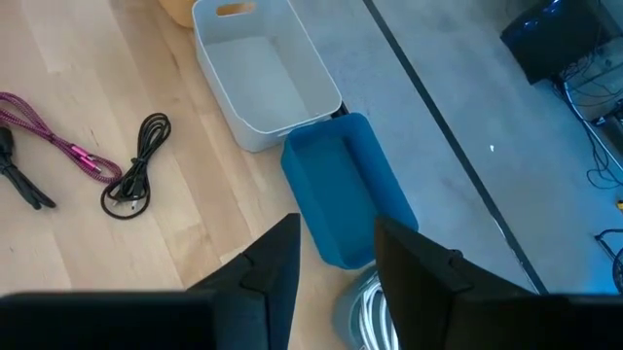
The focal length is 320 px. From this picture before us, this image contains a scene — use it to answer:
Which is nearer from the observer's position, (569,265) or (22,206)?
(22,206)

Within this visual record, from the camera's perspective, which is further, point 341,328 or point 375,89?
point 375,89

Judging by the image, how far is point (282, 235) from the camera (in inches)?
3.34

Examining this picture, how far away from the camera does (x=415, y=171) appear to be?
63.59 inches

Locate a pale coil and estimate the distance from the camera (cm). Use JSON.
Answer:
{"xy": [362, 311], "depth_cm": 33.6}

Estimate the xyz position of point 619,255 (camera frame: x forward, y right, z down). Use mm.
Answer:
(1916, 1891, 500)

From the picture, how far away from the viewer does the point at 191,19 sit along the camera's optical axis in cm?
45.0

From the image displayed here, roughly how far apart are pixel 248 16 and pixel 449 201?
1.481 meters

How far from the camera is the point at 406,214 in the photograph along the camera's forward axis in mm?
423

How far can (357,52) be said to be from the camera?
68.62 inches

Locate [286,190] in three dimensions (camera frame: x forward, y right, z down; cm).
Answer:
(43.6, -3.1, 2.3)

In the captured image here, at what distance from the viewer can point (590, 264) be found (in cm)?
187.5

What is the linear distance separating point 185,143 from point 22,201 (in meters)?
0.173

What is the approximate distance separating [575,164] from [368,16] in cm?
175.1

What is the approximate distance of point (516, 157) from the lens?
195.6 cm

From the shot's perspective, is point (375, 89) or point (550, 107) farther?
point (550, 107)

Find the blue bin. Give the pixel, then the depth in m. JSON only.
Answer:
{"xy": [350, 185], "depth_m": 0.472}

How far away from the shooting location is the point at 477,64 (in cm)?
212.3

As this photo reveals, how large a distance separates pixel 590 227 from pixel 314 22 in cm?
212.6
